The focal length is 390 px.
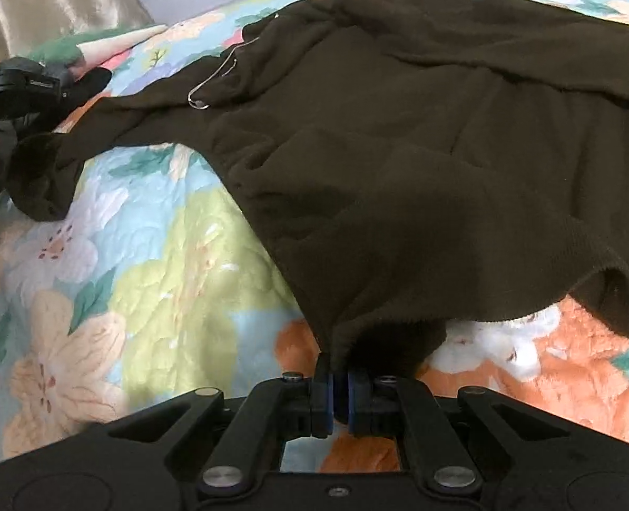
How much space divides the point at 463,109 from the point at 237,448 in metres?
0.220

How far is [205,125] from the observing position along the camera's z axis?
298 mm

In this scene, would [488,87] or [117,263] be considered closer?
[488,87]

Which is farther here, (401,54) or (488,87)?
(401,54)

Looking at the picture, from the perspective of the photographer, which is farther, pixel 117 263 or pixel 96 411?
pixel 117 263

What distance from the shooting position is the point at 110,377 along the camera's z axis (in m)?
0.198

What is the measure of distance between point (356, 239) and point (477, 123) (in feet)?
0.352

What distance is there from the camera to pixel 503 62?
22.1 cm

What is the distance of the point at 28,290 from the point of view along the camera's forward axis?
0.905 ft

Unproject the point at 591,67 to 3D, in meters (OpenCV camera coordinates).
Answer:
(0.181, -0.129, 0.191)

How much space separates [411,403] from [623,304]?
10.1 cm

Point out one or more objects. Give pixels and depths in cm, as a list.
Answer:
- metal safety pin (199,102): 31.5 cm
- dark brown sweater (435,146): 20.4 cm
- floral quilt (167,277): 22.6 cm

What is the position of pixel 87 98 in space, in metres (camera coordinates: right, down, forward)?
(-0.345, -0.240, 0.488)

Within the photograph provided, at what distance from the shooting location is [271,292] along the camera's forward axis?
0.609ft

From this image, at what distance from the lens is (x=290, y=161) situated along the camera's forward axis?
210 mm

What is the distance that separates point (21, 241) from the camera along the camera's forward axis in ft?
1.075

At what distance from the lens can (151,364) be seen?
19.4 centimetres

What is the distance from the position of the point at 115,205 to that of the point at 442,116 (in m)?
0.258
